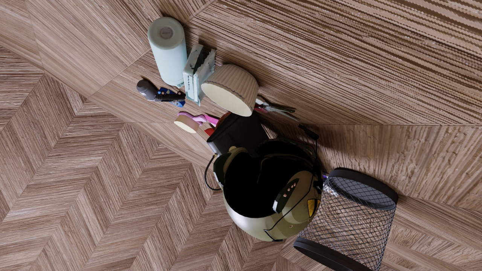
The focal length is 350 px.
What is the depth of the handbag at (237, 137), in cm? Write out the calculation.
Opposite edges: (204, 179), (263, 127)
Actual span across the line of sight ≈ 20.1 cm
Span in pixels = √((263 - 204)² + (179 - 127)²) = 79 px
Depth = focal length × actual span / span in pixels = 350 × 20.1 / 79 = 89.1 cm
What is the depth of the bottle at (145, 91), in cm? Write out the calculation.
Opposite edges: (137, 82), (155, 99)
Actual span across the line of sight ≈ 8.2 cm
Span in pixels = √((155 - 137)² + (99 - 82)²) = 25 px
Depth = focal length × actual span / span in pixels = 350 × 8.2 / 25 = 114.8 cm
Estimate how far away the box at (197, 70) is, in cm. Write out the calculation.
Opposite edges: (211, 49), (191, 100)
Actual span across the line of sight ≈ 11.6 cm
Span in pixels = √((211 - 191)² + (100 - 49)²) = 55 px
Depth = focal length × actual span / span in pixels = 350 × 11.6 / 55 = 73.8 cm
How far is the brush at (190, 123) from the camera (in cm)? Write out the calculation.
Opposite edges: (173, 121), (206, 121)
Actual span across the line of sight ≈ 12.1 cm
Span in pixels = 206 - 173 = 33 px
Depth = focal length × actual span / span in pixels = 350 × 12.1 / 33 = 128.3 cm
